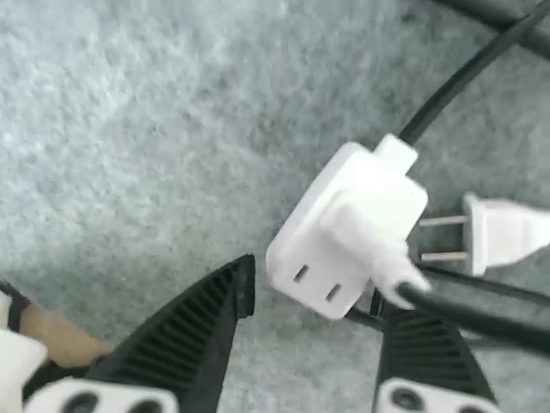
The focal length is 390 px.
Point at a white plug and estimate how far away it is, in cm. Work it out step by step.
Position in the image: (504, 230)
Endpoints: (476, 276), (491, 199)
Apparent size = √((491 - 476)² + (276 - 199)²) = 78 px
Actual size ≈ 2.6 cm
Depth = focal length · actual size / apparent size = 390 · 2.6 / 78 = 13.0 cm
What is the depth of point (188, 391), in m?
0.08
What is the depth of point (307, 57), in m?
0.11
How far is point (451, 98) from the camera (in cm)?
11.6
